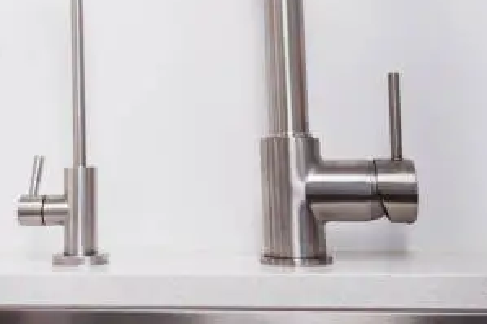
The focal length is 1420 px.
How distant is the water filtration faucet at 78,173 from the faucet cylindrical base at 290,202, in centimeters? 15.2cm.
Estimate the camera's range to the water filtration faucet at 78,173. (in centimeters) 101.0cm.
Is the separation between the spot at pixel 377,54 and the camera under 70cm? No.
